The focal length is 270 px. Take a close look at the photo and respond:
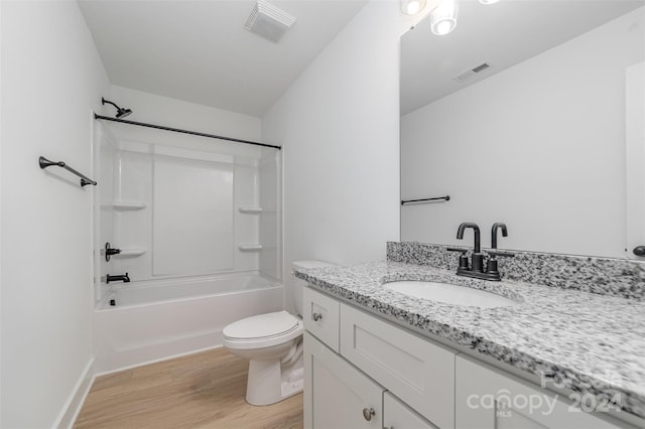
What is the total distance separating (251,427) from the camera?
54.4 inches

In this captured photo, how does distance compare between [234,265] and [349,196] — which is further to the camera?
[234,265]

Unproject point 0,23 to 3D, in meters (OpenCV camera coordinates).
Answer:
(-1.06, -0.63, 0.87)

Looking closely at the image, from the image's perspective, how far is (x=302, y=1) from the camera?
1.60 metres

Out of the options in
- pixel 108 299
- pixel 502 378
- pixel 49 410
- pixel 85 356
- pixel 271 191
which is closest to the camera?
pixel 502 378

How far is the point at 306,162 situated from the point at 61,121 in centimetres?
151

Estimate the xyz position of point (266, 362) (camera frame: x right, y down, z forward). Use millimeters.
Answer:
(-334, 883, 1594)

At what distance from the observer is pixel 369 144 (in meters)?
1.59

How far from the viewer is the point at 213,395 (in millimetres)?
1644

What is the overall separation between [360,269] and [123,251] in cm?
249

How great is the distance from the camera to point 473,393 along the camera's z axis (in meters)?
0.50

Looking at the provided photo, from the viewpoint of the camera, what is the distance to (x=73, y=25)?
1525 mm

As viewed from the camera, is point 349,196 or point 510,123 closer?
point 510,123

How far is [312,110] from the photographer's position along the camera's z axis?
219 cm

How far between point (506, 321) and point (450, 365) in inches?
5.6

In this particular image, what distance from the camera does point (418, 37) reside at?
1303 millimetres

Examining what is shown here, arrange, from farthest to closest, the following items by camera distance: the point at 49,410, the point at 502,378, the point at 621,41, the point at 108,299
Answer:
the point at 108,299 > the point at 49,410 > the point at 621,41 > the point at 502,378

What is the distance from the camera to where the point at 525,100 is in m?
0.89

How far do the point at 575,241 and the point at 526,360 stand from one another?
60cm

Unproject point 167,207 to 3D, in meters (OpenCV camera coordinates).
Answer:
(-1.64, -0.07, 2.82)

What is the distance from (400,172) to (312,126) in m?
1.05

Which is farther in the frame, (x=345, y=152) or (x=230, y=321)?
(x=230, y=321)

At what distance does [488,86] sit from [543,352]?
0.98 m
